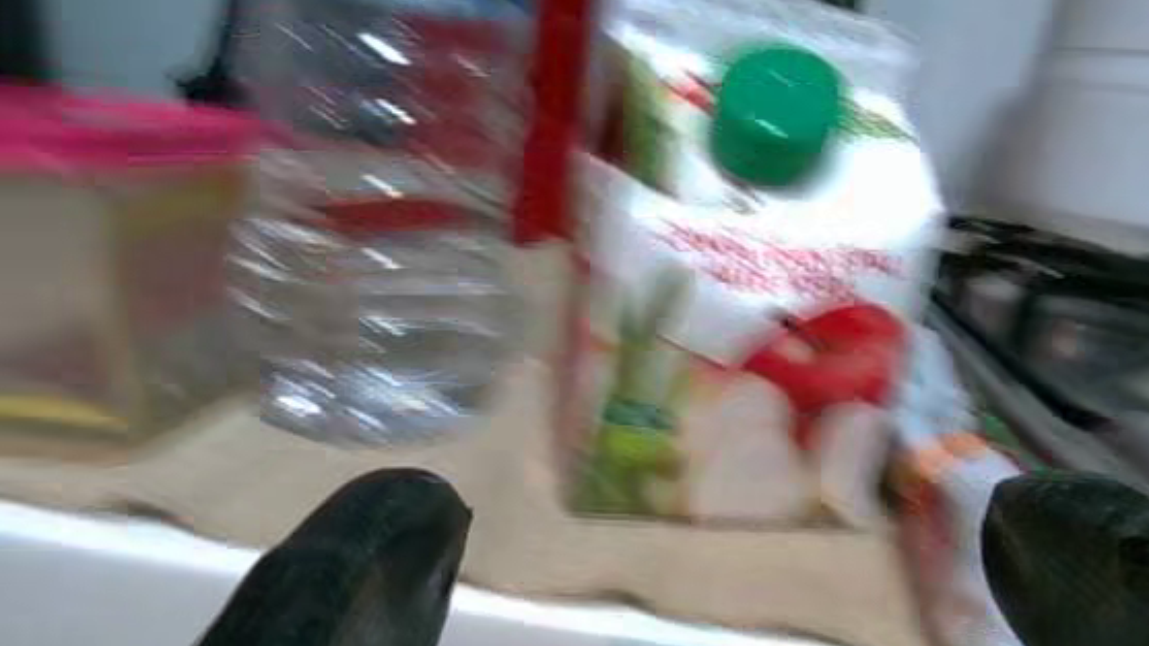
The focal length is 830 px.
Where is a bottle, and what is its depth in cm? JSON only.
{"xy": [382, 73], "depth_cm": 16.7}
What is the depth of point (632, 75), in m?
0.15
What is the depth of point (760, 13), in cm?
16.5
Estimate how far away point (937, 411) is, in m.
0.18
